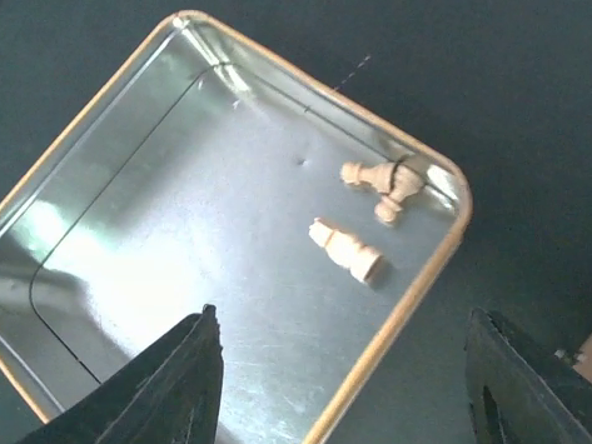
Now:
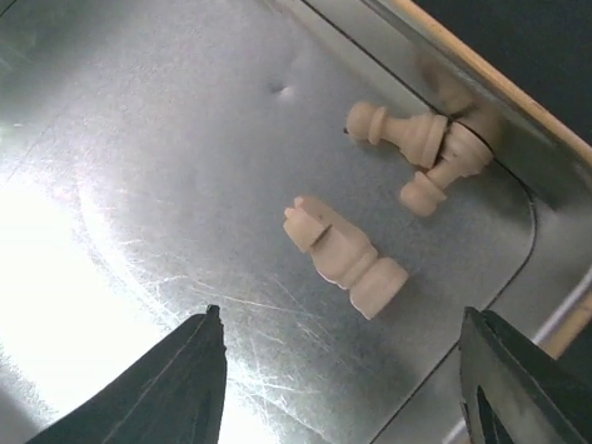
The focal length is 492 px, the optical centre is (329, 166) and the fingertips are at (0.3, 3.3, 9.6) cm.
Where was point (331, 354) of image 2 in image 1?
[344, 311]
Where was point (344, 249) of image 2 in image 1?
[344, 242]
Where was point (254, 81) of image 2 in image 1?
[288, 159]
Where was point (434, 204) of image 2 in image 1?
[395, 213]
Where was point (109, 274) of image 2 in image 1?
[211, 280]
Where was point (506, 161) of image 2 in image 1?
[431, 183]
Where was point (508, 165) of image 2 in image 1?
[433, 185]
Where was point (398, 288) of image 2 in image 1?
[375, 259]
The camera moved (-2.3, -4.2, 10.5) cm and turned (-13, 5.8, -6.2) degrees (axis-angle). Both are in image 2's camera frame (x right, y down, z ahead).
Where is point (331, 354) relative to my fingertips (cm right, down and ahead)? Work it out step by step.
Match in image 1: (344, 311)
Lens distortion: small
Without the rotation = (344, 311) rotated by (13, -5.8, 6.2) degrees = (285, 194)
Parallax in y = 194 - 354 = -160 px
Pixels from centre = 194 - 166 = 28 px
Depth = (focal length × move down - pixels from centre × move ahead) / parallax = (492 × (-4.2) - 28 × 10.5) / (-160) = (-2066.4 - 294) / (-160) = -2360.4 / (-160) = 14.8 cm
Right of the camera = (x - centre x) × depth / focal length = (331 - 329) × 14.8 / 492 = 0.1 cm
Down from the camera = (y - centre y) × depth / focal length = (354 - 166) × 14.8 / 492 = 5.7 cm
From the fingertips = (right, down, depth) - fingertips = (0.1, 5.7, 14.8) - (0.3, 3.3, 9.6) = (-0.2, 2.4, 5.2) cm
Would closing now pinch that exact spot? no
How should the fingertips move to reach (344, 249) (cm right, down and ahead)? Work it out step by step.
Match in image 1: (344, 242)
Lens distortion: small
Without the rotation = (344, 242) rotated by (13, -5.8, 6.2) degrees = (292, 128)
Parallax in y = 128 - 249 = -121 px
Pixels from centre = 128 - 166 = -38 px
Depth = (focal length × move down - pixels from centre × move ahead) / parallax = (492 × (-4.2) - (-38) × 10.5) / (-121) = (-2066.4 - (-399)) / (-121) = -1667.4 / (-121) = 13.8 cm
Right of the camera = (x - centre x) × depth / focal length = (344 - 329) × 13.8 / 492 = 0.4 cm
Down from the camera = (y - centre y) × depth / focal length = (249 - 166) × 13.8 / 492 = 2.3 cm
From the fingertips = (right, down, depth) - fingertips = (0.4, 2.3, 13.8) - (0.3, 3.3, 9.6) = (0.1, -1.0, 4.2) cm
Would closing now pinch that exact spot? no
